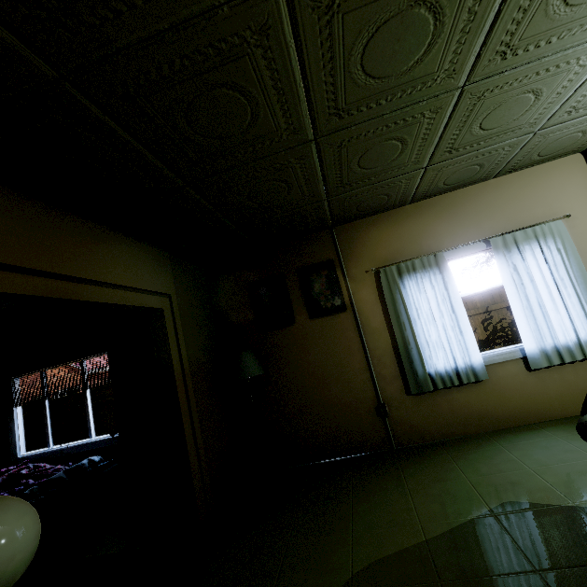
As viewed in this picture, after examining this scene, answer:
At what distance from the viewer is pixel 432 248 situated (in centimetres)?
369

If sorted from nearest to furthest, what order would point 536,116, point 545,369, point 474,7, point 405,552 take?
point 474,7, point 405,552, point 536,116, point 545,369

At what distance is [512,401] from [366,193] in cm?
282

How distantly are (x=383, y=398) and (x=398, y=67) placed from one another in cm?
323

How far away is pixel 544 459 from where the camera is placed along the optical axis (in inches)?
101

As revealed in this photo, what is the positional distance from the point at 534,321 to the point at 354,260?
2.11m

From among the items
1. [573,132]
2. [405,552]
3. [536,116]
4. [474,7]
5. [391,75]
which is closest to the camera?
[474,7]

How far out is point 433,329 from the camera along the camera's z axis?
353 cm

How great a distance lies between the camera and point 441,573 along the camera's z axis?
1722 millimetres

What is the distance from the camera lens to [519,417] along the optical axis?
3.31 metres

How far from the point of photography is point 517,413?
332 cm

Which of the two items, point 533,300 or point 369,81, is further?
point 533,300

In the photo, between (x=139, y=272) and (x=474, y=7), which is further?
(x=139, y=272)

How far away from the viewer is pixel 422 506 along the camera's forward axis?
7.72ft

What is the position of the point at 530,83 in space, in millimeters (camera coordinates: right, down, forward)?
(1648, -1460, 2072)

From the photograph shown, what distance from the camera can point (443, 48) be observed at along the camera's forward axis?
5.30ft

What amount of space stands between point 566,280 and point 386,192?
2.22 m

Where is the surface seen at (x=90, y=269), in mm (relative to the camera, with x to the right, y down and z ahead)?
(-1532, -183, 2247)

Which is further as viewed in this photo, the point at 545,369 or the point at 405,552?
the point at 545,369

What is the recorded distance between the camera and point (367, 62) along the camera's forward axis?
5.20 ft

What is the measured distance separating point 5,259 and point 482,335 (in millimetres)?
9061

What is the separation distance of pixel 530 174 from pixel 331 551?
4.38 meters

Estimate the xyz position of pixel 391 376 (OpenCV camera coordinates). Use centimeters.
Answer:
(118, 100, 361)
